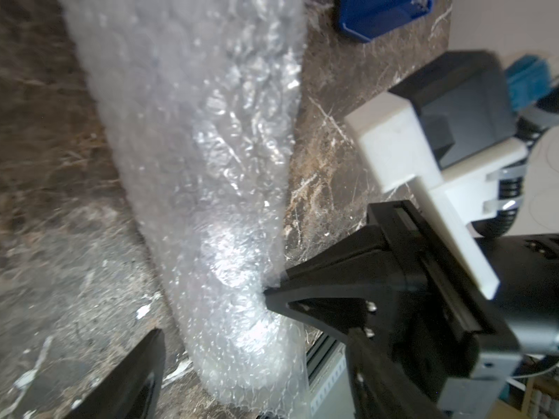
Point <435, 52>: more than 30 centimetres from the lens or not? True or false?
True
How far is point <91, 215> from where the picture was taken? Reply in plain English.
Point <91, 215> sits about 12.3 centimetres away.
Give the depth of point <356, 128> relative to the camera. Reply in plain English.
9.3 centimetres from the camera.
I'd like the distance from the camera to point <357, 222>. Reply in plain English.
35.9 centimetres or so.
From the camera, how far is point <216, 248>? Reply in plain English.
I'd say 13.1 centimetres.
